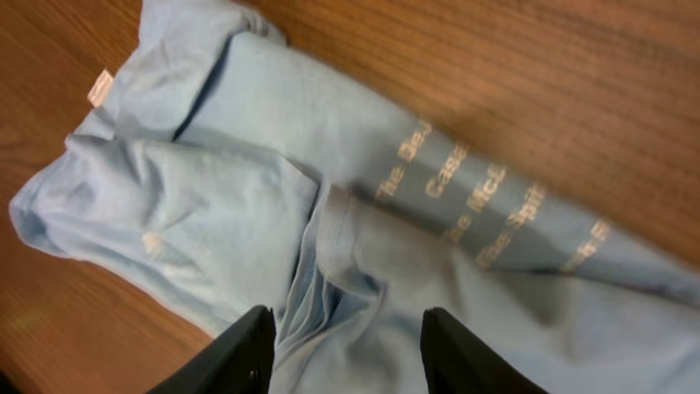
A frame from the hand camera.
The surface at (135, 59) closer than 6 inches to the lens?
Nope
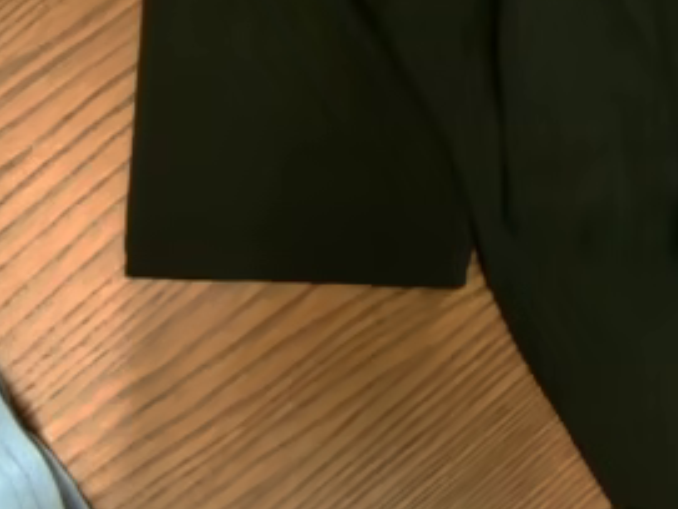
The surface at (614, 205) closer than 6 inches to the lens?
Nope
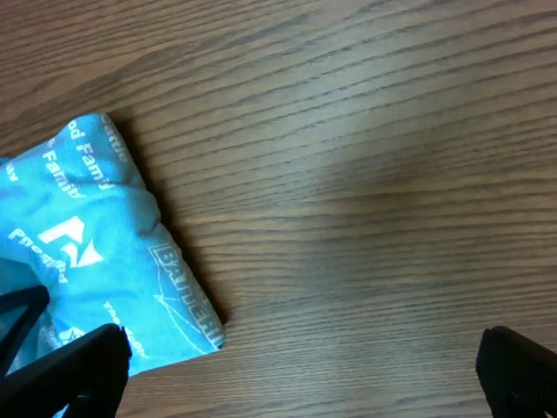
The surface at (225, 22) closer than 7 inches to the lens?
Nope
